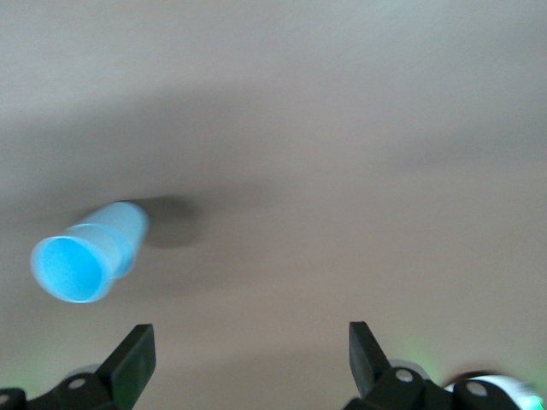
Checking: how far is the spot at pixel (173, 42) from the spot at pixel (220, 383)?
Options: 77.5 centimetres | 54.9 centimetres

54.9 centimetres

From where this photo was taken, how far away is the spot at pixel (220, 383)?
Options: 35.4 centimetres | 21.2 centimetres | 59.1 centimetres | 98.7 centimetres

59.1 centimetres

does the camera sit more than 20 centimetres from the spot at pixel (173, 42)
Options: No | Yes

Yes

